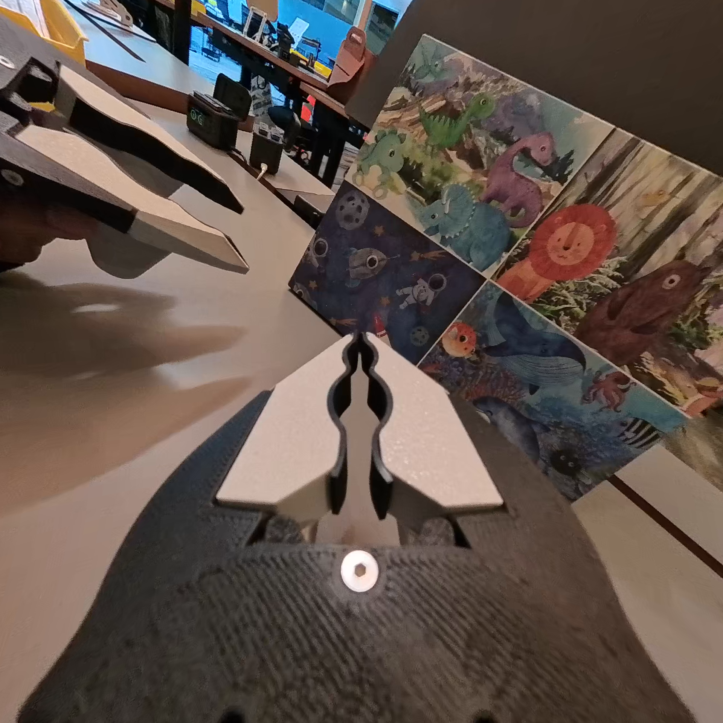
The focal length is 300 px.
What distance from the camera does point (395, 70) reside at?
10.54 inches

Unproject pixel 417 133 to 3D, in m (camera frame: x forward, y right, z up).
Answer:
(0.234, 0.043, 0.175)

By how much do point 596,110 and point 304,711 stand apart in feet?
1.103

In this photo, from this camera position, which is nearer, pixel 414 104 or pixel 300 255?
pixel 414 104

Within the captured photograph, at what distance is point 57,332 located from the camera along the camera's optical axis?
175 mm

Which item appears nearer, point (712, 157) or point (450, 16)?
point (712, 157)

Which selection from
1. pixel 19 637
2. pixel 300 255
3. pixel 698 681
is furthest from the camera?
pixel 300 255

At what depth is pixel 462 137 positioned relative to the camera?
0.726 feet

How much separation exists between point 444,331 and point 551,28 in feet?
0.782

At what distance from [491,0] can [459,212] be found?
0.178m

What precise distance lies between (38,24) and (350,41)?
2070mm

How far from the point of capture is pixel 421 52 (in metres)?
0.225

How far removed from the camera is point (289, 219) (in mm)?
424

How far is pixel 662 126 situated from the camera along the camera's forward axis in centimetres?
20.4

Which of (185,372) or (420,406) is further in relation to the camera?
(185,372)

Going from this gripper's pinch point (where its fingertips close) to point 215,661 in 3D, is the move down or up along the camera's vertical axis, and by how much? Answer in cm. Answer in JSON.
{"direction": "down", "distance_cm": 5.5}

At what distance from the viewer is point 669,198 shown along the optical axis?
0.590 feet

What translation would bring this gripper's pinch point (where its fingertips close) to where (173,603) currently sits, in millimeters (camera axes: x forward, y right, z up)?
(-107, -29, -51)

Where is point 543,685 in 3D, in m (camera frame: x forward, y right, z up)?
(0.039, 0.023, -0.042)

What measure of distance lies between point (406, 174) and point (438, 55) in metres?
0.079

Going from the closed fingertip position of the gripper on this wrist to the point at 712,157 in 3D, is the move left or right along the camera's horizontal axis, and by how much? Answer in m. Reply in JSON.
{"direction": "right", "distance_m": 0.226}

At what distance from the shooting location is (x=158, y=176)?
18.9cm

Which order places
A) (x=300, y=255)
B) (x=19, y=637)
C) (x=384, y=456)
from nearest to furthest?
(x=384, y=456) < (x=19, y=637) < (x=300, y=255)

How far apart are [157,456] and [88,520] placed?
3.4 cm

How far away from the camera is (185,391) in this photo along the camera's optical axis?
7.17 inches

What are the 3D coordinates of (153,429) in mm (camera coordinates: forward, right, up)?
(160, -110, -36)

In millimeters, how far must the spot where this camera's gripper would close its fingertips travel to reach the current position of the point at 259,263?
213
